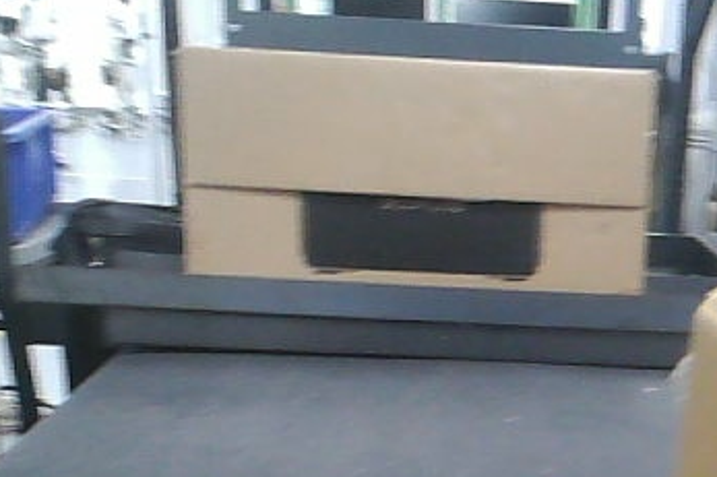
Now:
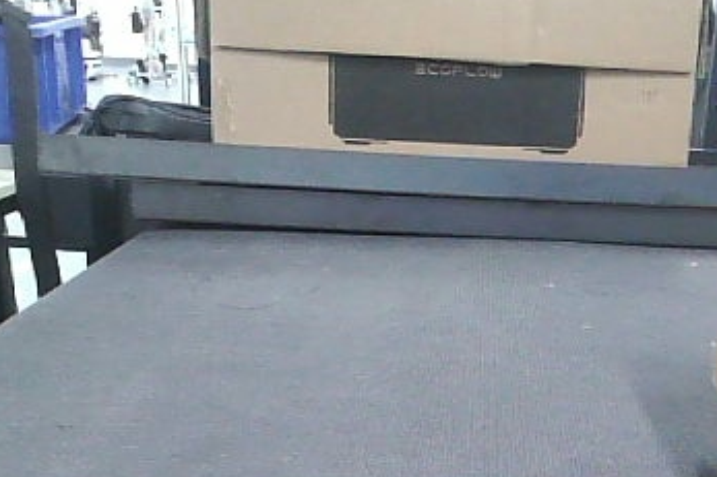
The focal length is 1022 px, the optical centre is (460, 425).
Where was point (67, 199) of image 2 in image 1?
[45, 318]
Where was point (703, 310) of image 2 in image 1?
[657, 447]
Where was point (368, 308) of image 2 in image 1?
[339, 450]
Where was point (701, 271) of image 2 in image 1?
[658, 398]
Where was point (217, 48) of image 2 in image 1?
[190, 184]
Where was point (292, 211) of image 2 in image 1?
[265, 335]
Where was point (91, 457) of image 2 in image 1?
out of view
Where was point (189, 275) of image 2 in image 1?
[165, 411]
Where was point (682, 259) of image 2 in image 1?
[638, 384]
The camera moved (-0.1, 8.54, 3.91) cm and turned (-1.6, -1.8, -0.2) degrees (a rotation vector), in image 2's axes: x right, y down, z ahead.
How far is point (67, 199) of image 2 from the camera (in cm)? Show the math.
Match in image 1: (45, 318)
Lens distortion: small
With the camera's turn undone = (45, 318) rotated by (1.6, 1.8, 0.2) degrees = (81, 289)
Parallax in y = 289 - 199 = 90 px
Pixels from centre = 289 - 425 = -136 px
Depth = (focal length × move down - pixels from centre × move ahead) / parallax = (1022 × 8.54 - (-136) × 3.91) / 90 = (8727.88 - (-531.76)) / 90 = 9259.64 / 90 = 102.9 cm
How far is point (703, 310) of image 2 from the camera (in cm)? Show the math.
Match in image 1: (657, 447)
Lens distortion: small
With the camera's turn undone = (657, 447) rotated by (1.6, 1.8, 0.2) degrees = (690, 419)
Parallax in y = 419 - 310 = 109 px
Pixels from centre = 419 - 425 = -6 px
Depth = (focal length × move down - pixels from centre × move ahead) / parallax = (1022 × 8.54 - (-6) × 3.91) / 109 = (8727.88 - (-23.46)) / 109 = 8751.34 / 109 = 80.3 cm
